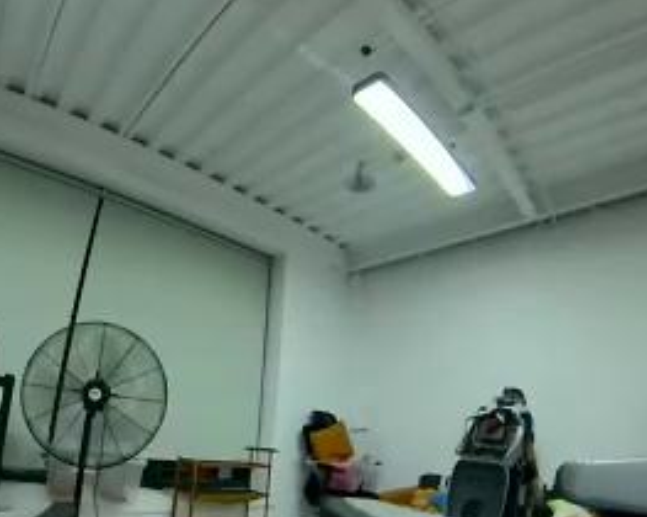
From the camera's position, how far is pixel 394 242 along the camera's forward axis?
390.1cm

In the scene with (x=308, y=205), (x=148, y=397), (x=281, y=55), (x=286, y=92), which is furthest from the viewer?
(x=308, y=205)

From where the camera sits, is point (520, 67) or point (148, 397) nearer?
point (148, 397)

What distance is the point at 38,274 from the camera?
194.8 cm

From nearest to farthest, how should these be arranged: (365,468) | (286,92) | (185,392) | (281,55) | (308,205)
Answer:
(281,55)
(286,92)
(185,392)
(365,468)
(308,205)

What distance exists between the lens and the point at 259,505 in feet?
8.299

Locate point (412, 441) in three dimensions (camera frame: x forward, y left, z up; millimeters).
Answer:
(3154, -857, -1589)

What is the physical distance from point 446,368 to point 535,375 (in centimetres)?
74.3

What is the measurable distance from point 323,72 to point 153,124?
47.43 inches

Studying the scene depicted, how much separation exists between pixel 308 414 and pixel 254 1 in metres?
3.085

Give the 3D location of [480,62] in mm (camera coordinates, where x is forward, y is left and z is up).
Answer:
(2078, -917, 1097)

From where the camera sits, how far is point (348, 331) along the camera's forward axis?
3953 millimetres

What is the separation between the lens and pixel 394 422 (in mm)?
3327

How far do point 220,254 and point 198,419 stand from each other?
1.440 meters

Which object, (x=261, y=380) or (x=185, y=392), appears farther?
(x=261, y=380)

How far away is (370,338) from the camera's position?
3846 millimetres

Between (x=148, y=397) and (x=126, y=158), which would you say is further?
(x=126, y=158)

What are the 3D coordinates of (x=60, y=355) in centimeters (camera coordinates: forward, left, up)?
(148.2, 128.6, -46.0)

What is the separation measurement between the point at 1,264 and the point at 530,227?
13.446 ft

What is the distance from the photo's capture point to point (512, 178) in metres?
2.689

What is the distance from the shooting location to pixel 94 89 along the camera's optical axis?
2.045 m

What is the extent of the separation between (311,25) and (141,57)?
38.00 inches

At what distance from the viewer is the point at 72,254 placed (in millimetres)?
2173
